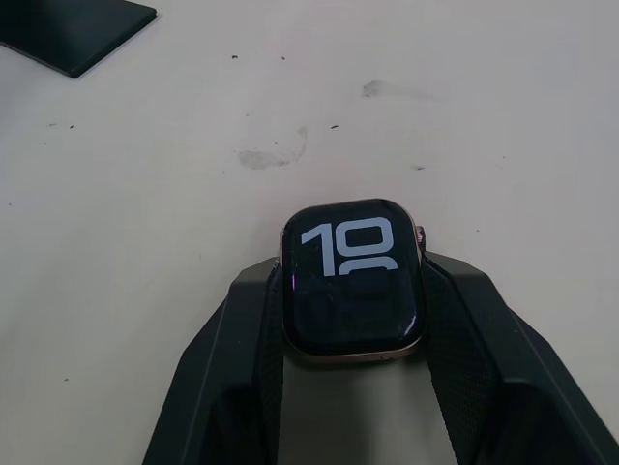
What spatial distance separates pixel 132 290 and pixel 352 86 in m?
0.113

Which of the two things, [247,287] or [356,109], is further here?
[356,109]

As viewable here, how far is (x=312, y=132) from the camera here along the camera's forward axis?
14.6 centimetres

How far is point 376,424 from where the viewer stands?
0.091 metres

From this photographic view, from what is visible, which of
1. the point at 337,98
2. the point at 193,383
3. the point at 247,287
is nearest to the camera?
the point at 193,383

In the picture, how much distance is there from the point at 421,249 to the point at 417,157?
46 millimetres

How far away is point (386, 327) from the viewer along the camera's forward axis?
8.4cm

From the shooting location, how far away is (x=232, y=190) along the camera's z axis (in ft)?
0.441

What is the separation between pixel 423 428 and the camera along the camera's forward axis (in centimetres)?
8.9

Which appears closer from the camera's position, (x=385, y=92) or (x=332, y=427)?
(x=332, y=427)

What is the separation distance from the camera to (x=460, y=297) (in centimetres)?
7.1

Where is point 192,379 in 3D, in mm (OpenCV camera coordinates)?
(-18, 23, 61)

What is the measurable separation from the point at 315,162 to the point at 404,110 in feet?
0.136

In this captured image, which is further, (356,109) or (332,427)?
(356,109)

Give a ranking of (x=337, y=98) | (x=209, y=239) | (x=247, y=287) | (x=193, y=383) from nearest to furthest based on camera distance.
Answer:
(x=193, y=383)
(x=247, y=287)
(x=209, y=239)
(x=337, y=98)

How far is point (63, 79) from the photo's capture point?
0.601ft

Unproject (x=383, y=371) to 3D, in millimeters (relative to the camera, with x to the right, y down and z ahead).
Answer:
(19, 35, 97)

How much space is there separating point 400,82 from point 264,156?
6.4 cm

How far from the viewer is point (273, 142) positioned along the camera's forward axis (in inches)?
5.70

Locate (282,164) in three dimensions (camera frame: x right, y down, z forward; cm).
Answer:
(-0.9, -2.5, 13.8)

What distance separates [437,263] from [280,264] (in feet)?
0.125

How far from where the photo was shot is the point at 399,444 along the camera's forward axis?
0.088 m

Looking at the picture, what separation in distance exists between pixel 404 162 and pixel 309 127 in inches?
1.55
